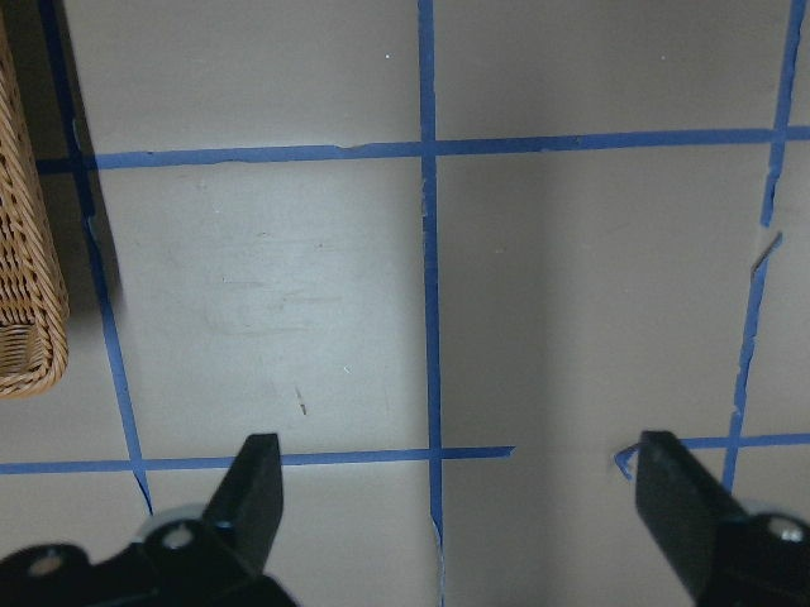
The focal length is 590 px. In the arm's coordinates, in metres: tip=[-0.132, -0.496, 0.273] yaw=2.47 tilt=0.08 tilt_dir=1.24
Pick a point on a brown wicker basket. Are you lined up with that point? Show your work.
Brown wicker basket: at (32, 285)
Going straight down, the gripper lands at: (429, 248)
Gap right in the picture ≈ -0.249 m
Gap up in the picture ≈ -0.005 m
Picture right, in the arm's axes = (cos(yaw), sin(yaw)) = (cos(2.47), sin(2.47)) = (-0.783, 0.622)
Picture up, in the arm's axes = (-sin(yaw), cos(yaw)) = (-0.622, -0.783)
Move = gap right × picture right + gap up × picture up = -0.249 × (-0.783, 0.622) + (-0.005) × (-0.622, -0.783) = (0.198, -0.151) m
New position = tip + move = (-0.132, -0.496) + (0.198, -0.151) = (0.066, -0.647) m
Length of the move = √(0.198² + (-0.151)²) = 0.249 m
Lined up (within 0.02 m)? 0.249 ≥ 0.02, so no
